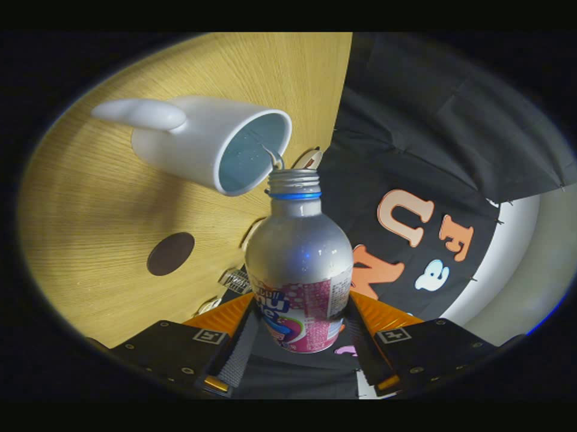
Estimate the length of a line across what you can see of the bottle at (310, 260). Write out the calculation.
Real size ≈ 5.8 cm
Edges: (245, 260), (353, 260)
Size in the image = 353 − 245 = 108 px
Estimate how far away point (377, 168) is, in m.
0.950
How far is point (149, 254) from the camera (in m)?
0.242
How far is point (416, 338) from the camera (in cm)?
5.8
